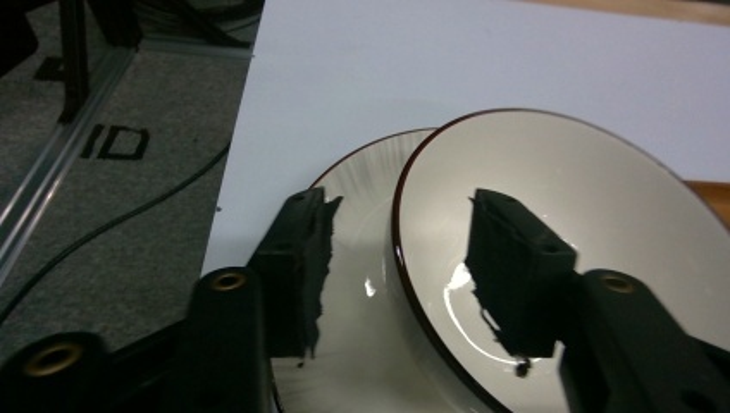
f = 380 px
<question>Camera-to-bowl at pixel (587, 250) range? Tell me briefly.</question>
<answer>Depth: 164 mm.</answer>
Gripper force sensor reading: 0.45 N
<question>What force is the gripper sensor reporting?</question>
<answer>0.45 N</answer>
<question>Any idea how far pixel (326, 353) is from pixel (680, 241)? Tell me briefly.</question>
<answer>I'd say 137 mm.</answer>
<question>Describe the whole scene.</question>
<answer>Two round, off-white dishes with dark rims overlap on a white surface, with the black fingers of a gripper in front of them. To the left is a grey floor with a dark cable, a metal rail and some black markings.</answer>
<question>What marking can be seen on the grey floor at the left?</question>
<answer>Black marks that look like the letters ID</answer>
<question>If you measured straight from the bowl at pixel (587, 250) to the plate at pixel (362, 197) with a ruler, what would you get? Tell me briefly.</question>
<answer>I get 103 mm.</answer>
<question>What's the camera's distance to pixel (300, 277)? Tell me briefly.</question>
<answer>Approximately 76 mm.</answer>
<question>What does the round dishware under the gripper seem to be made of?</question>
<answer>Glazed ceramic</answer>
